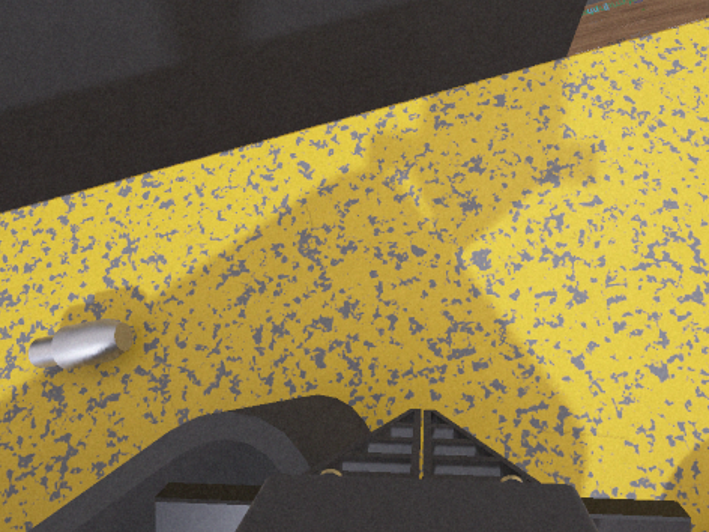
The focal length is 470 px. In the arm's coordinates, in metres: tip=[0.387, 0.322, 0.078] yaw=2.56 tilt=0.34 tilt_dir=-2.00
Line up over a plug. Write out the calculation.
Plug: at (81, 344)
Spot straight below the gripper: (430, 402)
Gap right in the picture ≈ -0.142 m
Gap up in the picture ≈ 0.018 m
Picture right, in the arm's axes = (cos(yaw), sin(yaw)) = (cos(2.56), sin(2.56)) = (-0.836, 0.549)
Picture up, in the arm's axes = (-sin(yaw), cos(yaw)) = (-0.549, -0.836)
Move = gap right × picture right + gap up × picture up = -0.142 × (-0.836, 0.549) + 0.018 × (-0.549, -0.836) = (0.109, -0.093) m
Goal = tip + move = (0.387, 0.322) + (0.109, -0.093) = (0.496, 0.229) m
Length of the move = √(0.109² + (-0.093)²) = 0.143 m
Lined up already (within 0.02 m)? 0.143 ≥ 0.02, so no
